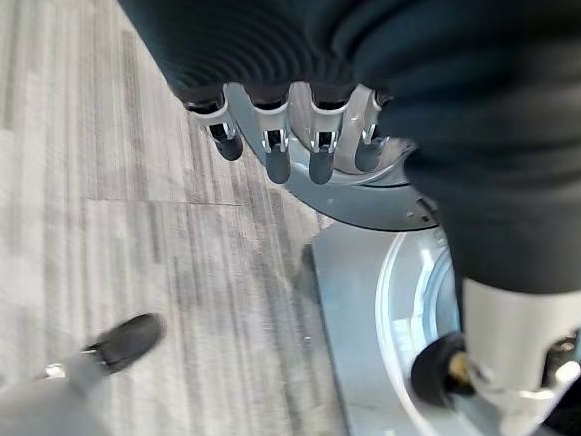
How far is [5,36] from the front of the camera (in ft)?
1.98

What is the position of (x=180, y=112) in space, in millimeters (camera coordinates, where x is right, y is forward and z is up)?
(-237, 710, 227)

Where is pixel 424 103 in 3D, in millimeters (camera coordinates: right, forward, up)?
(26, 61, 22)

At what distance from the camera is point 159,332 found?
1.756 feet

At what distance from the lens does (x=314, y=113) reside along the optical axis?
0.14 m

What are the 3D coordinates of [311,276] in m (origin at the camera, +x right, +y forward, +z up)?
(0.050, 0.721, -0.138)

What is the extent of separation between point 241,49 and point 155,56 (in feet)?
0.10

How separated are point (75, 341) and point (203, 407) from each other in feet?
0.77

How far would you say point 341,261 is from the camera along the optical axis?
619mm

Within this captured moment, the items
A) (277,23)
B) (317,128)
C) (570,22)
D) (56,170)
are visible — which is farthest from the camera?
(56,170)

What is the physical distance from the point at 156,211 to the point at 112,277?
0.469ft

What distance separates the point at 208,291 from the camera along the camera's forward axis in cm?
60.6

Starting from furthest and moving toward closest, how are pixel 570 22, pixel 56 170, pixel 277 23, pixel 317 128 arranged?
pixel 56 170 > pixel 317 128 > pixel 277 23 > pixel 570 22

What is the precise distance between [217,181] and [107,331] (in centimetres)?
35.0

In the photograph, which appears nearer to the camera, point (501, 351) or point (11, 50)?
point (501, 351)

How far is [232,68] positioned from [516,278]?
0.08 meters

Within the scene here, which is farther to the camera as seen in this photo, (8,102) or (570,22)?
(8,102)

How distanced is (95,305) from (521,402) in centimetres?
58.7

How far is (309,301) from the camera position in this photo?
27.47 inches

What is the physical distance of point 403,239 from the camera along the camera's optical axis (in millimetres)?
494

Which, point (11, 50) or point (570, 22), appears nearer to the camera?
point (570, 22)

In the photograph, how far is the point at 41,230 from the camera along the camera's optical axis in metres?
0.53

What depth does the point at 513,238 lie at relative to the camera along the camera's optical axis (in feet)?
0.21
